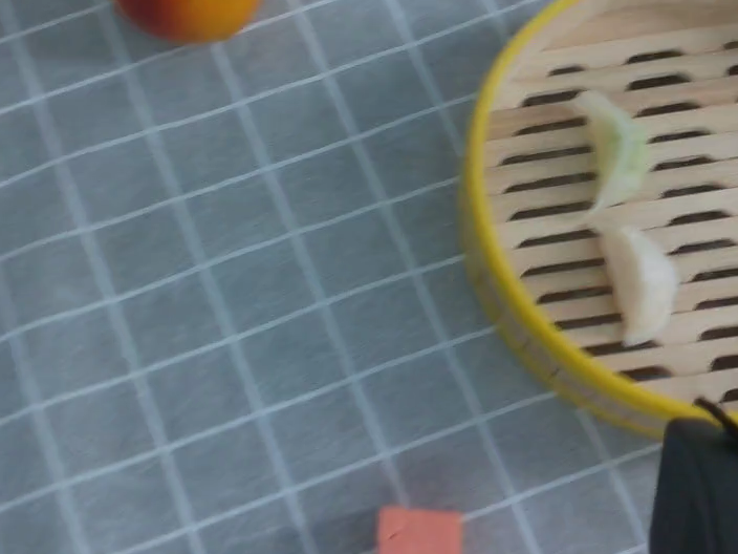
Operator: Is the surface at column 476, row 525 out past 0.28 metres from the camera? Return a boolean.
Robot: true
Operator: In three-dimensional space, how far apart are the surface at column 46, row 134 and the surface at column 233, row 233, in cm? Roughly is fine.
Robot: ~11 centimetres
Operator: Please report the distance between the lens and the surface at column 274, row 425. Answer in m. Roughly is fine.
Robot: ~0.45 metres
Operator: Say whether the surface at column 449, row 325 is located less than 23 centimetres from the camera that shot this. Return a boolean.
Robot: false
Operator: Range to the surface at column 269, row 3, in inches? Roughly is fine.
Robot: ~20 inches
